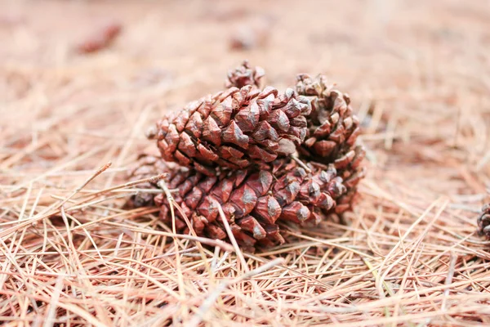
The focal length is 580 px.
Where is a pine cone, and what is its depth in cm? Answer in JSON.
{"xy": [248, 199], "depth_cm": 20.1}
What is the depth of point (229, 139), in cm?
19.4
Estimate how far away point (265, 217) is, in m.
0.20
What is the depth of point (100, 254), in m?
0.20
